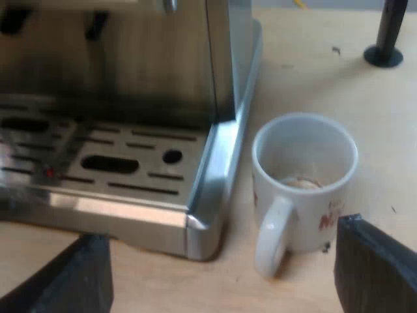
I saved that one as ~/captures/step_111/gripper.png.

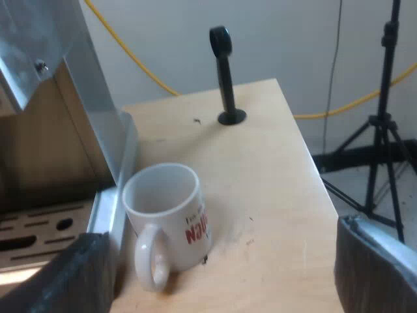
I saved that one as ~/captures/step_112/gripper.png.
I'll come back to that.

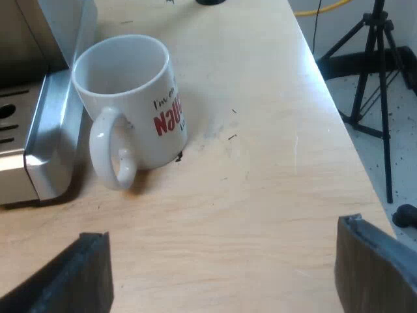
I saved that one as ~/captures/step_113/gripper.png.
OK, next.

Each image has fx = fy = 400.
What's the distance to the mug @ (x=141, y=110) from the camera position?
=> 322 mm.
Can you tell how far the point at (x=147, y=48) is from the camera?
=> 357 mm.
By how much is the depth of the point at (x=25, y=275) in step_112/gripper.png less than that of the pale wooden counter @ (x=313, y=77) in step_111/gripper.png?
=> 108 mm.
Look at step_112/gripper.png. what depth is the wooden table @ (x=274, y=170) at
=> 557 mm.
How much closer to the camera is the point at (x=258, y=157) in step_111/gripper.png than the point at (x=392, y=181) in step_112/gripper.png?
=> 898 mm.
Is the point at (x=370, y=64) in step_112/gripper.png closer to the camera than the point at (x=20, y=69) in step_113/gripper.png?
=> Nope.
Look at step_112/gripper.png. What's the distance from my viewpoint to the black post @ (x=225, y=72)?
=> 623 mm.
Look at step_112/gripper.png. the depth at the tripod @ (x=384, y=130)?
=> 1213 mm.
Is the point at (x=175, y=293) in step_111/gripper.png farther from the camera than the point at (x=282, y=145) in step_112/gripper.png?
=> Nope.
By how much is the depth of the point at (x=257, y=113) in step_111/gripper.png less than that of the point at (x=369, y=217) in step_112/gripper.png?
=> 935 mm.
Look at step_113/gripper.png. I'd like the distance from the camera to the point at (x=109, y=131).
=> 301 mm.
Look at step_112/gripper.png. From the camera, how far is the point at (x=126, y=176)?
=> 539 mm.
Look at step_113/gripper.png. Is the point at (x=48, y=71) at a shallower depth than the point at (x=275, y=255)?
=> Nope.
